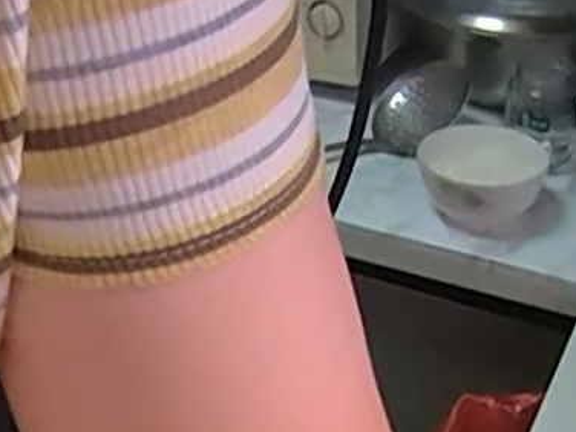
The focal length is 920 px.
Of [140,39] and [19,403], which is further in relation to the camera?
[19,403]

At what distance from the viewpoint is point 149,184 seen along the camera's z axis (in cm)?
20.8

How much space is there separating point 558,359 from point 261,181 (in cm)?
67.4

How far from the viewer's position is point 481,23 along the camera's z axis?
3.399ft

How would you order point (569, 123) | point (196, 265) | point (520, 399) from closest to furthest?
point (196, 265) → point (520, 399) → point (569, 123)

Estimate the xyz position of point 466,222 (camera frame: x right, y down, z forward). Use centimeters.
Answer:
(17.7, 0.7, 90.7)

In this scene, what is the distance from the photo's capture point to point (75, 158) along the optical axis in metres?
0.20

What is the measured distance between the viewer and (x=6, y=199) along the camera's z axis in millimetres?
206

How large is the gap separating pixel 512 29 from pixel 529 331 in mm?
374

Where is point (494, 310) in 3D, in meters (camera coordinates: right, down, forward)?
(0.201, 0.092, 0.895)

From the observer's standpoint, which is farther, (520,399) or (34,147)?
(520,399)

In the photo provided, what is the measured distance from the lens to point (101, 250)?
215 mm

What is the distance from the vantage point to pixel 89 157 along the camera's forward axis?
202 mm

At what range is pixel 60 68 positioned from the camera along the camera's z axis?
0.635ft

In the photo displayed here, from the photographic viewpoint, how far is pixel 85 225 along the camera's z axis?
0.696 feet

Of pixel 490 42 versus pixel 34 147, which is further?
pixel 490 42

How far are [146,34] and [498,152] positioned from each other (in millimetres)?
736

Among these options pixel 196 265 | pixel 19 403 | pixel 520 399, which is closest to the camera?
pixel 196 265

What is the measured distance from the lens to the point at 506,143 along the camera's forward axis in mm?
915

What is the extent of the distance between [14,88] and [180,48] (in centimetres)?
3.5

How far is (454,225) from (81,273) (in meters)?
0.71

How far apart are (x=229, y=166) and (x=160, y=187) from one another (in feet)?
0.06

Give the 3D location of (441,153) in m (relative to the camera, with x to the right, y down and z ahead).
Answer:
(0.153, -0.062, 0.910)
